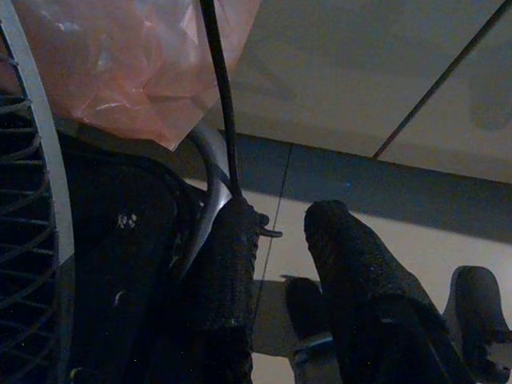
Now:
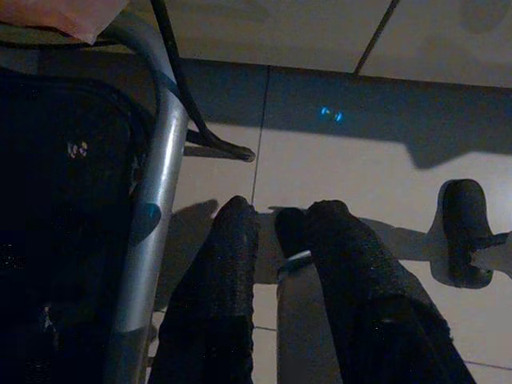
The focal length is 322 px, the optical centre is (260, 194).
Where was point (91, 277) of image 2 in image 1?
[122, 346]
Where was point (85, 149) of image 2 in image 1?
[134, 221]
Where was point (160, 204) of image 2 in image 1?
hidden
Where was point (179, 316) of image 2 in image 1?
on the gripper
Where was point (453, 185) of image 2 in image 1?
[466, 271]
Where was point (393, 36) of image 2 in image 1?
[411, 131]
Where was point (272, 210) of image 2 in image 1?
[284, 279]
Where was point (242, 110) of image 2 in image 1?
[264, 179]
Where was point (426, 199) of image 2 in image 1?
[439, 283]
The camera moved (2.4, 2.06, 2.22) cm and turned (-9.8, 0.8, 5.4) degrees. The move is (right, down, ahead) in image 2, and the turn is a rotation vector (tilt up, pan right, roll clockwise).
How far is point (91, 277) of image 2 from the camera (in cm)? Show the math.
Same point in image 1: (122, 346)
Lens distortion: small
With the camera's turn undone = (122, 346) rotated by (9.8, -0.8, -5.4) degrees = (137, 295)
Shift in x = 137 - 91 = 46 px
Pixels from centre = 137 - 260 = -123 px
Depth = (focal length * move right - pixels from centre * move ahead) / shift = (322 * 2.4 - (-123) * 2.22) / 46 = (772.8 - (-273.06)) / 46 = 1045.86 / 46 = 22.7 cm
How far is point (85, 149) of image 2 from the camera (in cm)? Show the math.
Same point in image 1: (134, 221)
Lens distortion: small
With the camera's turn undone = (134, 221) rotated by (9.8, -0.8, -5.4) degrees = (130, 178)
Shift in x = 130 - 85 = 45 px
Pixels from centre = 130 - 260 = -130 px
Depth = (focal length * move right - pixels from centre * move ahead) / shift = (322 * 2.4 - (-130) * 2.22) / 45 = (772.8 - (-288.6)) / 45 = 1061.4 / 45 = 23.6 cm
